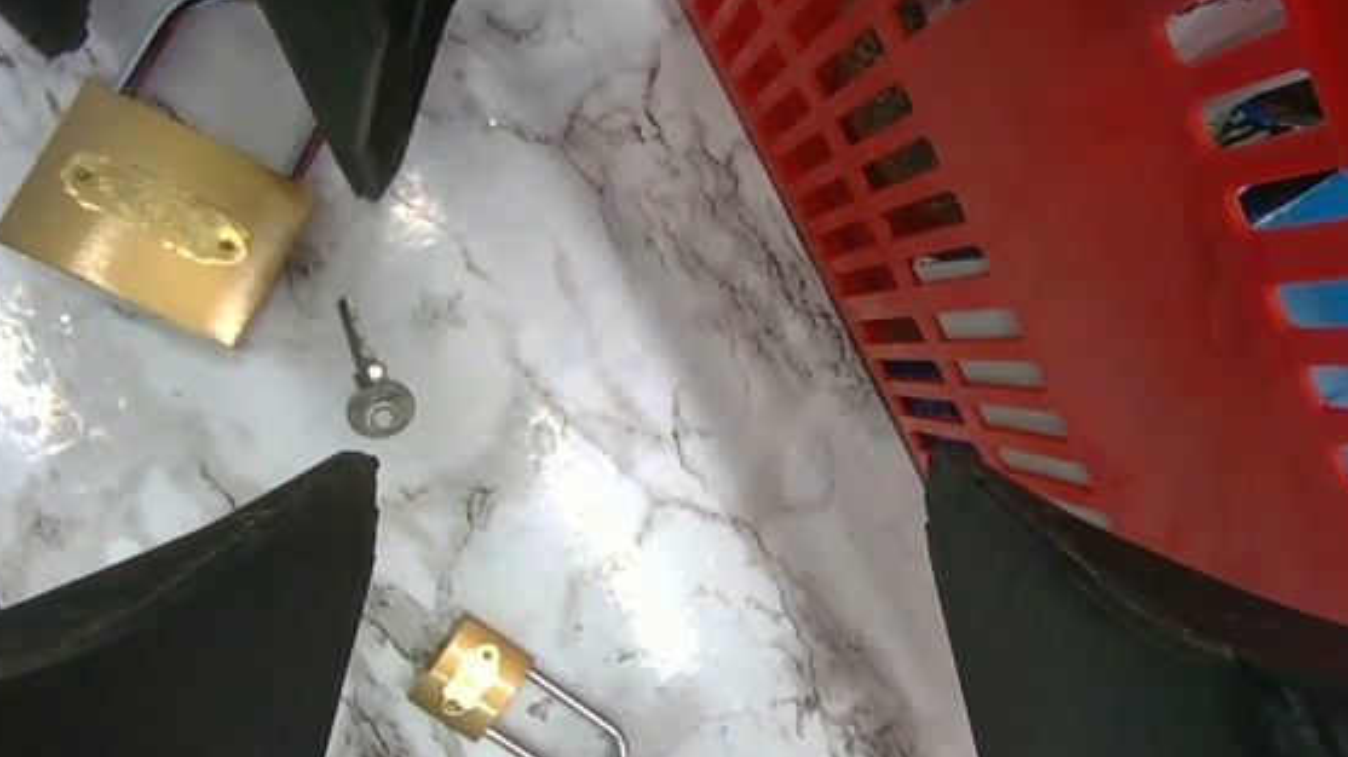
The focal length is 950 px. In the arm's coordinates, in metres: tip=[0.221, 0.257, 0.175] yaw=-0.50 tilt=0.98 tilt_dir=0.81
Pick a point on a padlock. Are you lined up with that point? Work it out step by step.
Padlock: pixel (477, 671)
Going straight down, the gripper lands at: (490, 436)
Gap right in the image: about -0.005 m
Gap up in the image: about -0.070 m
Image right, in the arm's axes = (cos(yaw), sin(yaw)) = (cos(-0.50), sin(-0.50)) = (0.878, -0.479)
Image up, in the arm's axes = (-sin(yaw), cos(yaw)) = (0.479, 0.878)
Move = gap right * image right + gap up * image up = -0.005 * (0.878, -0.479) + (-0.070) * (0.479, 0.878) = (-0.038, -0.059) m
Target = tip + move = (0.221, 0.257) + (-0.038, -0.059) = (0.183, 0.198) m
Length of the move = sqrt((-0.038)^2 + (-0.059)^2) = 0.070 m
Lined up (within 0.02 m)? 0.070 >= 0.02, so no
